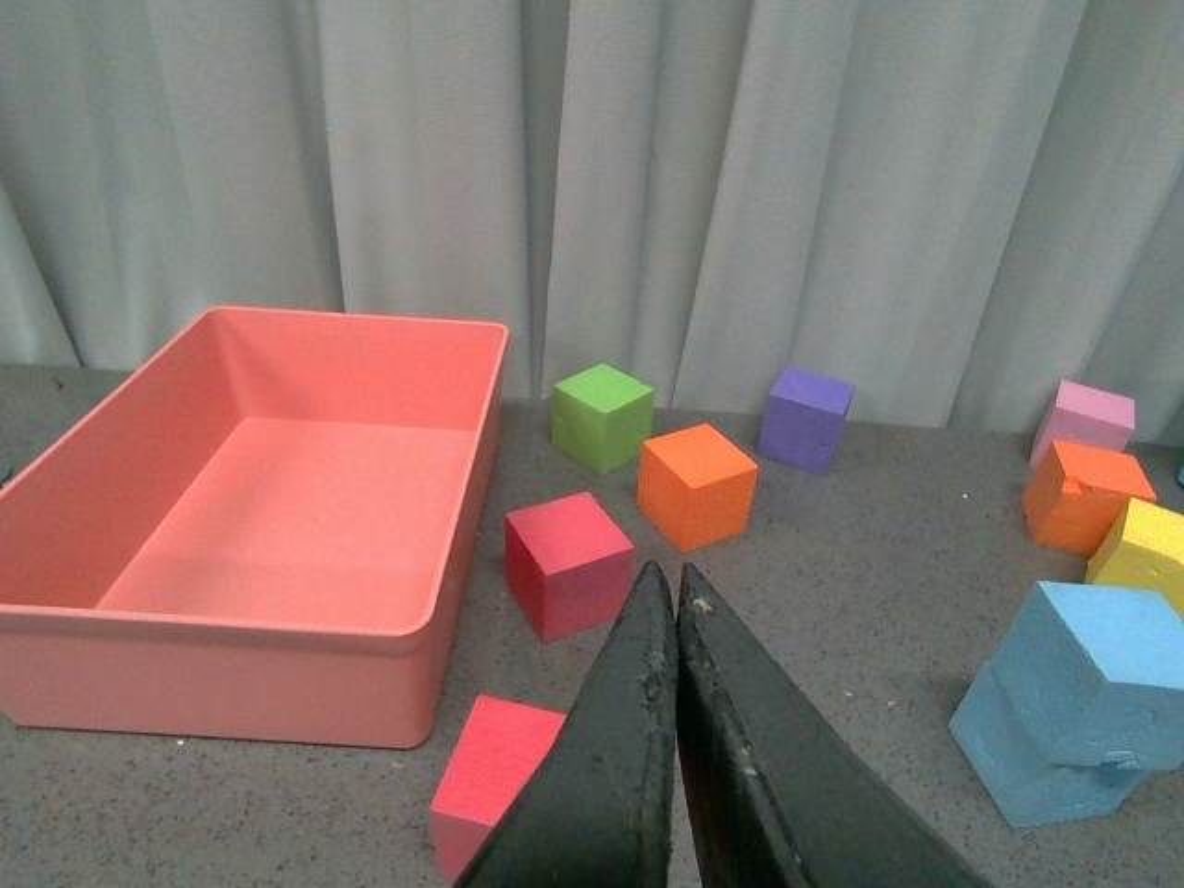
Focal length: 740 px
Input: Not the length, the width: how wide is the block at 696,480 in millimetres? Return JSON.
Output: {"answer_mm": 97}
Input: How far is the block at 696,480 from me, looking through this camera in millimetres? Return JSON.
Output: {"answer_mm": 508}
